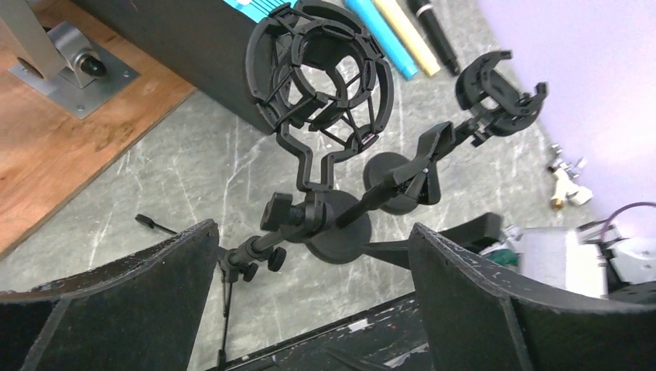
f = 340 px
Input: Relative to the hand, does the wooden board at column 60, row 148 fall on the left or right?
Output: left
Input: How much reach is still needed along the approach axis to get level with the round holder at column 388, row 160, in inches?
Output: 12.3 in
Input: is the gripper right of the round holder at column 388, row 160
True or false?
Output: false
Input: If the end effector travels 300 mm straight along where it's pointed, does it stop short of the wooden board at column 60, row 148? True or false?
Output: false
